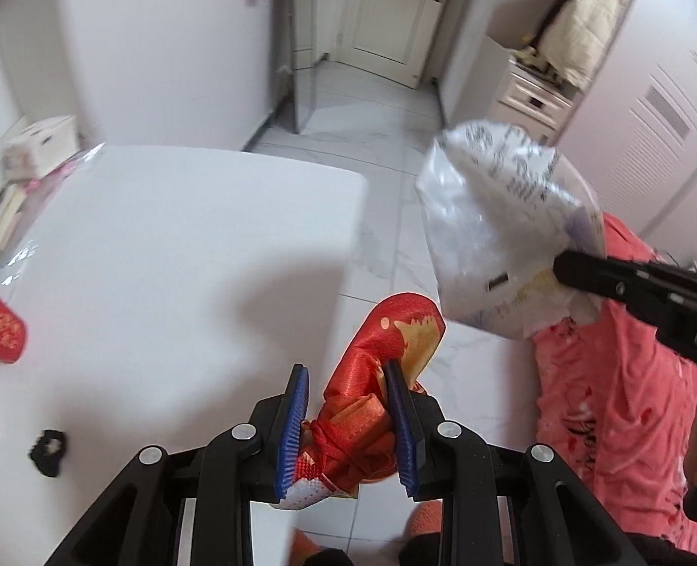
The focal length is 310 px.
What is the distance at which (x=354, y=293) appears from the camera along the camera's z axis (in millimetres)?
1105

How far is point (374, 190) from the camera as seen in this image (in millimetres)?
1411

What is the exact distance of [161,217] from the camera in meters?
0.275

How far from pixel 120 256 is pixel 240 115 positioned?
122.7 cm

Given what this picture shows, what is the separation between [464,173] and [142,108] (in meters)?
0.865

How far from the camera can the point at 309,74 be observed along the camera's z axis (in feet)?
4.882

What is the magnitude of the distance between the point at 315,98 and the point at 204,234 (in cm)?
202.2

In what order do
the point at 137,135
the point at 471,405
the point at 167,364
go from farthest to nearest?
the point at 471,405 > the point at 137,135 > the point at 167,364

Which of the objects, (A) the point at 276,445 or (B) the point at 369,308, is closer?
(A) the point at 276,445

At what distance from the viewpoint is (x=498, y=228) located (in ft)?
0.408

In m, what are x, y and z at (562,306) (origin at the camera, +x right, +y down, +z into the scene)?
(0.110, 0.010, 0.133)

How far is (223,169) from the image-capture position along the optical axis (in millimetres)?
319

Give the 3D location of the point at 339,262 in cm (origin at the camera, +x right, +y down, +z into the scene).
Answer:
(-0.8, -1.8, 27.6)

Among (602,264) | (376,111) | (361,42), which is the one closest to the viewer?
(602,264)

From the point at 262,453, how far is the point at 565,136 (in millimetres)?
1652

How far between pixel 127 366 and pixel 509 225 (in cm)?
27.4

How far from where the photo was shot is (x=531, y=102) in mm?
1013

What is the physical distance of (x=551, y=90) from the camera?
3.058 feet

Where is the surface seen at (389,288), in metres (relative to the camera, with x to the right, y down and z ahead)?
(0.151, 0.020, 1.138)

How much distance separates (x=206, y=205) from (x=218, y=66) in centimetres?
97.7

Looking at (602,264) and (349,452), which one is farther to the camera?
(602,264)

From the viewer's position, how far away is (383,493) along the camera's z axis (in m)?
0.762

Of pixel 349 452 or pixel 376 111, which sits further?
pixel 376 111
